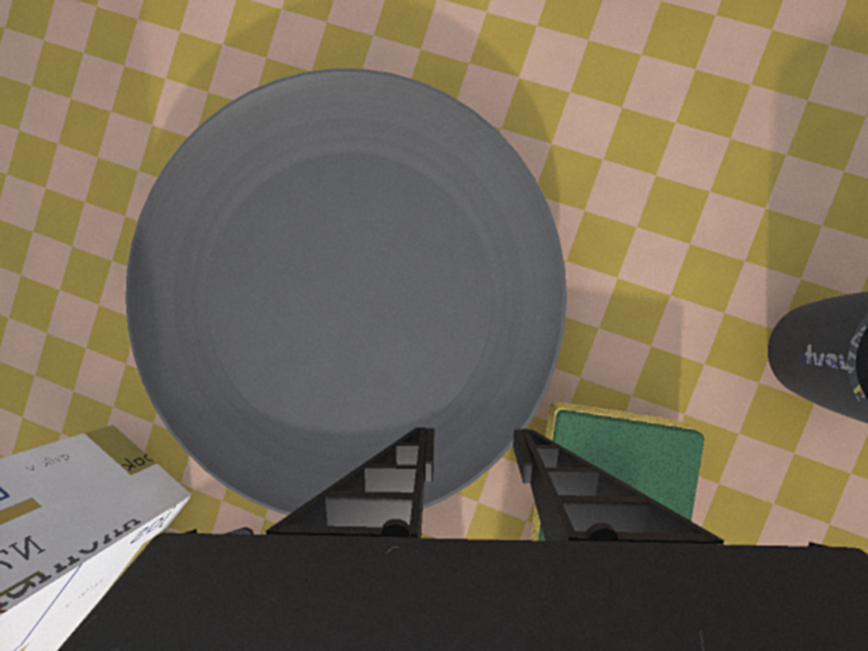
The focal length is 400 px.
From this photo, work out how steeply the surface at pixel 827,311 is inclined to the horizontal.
About 85 deg
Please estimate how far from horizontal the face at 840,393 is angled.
About 89 deg
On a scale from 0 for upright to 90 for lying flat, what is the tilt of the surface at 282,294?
About 90 deg
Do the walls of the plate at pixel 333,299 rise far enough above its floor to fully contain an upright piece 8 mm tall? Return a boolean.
True
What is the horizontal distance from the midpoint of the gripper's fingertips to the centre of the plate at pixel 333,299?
About 82 mm
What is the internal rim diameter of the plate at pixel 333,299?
About 220 mm
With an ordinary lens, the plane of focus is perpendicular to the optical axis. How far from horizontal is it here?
About 6 deg
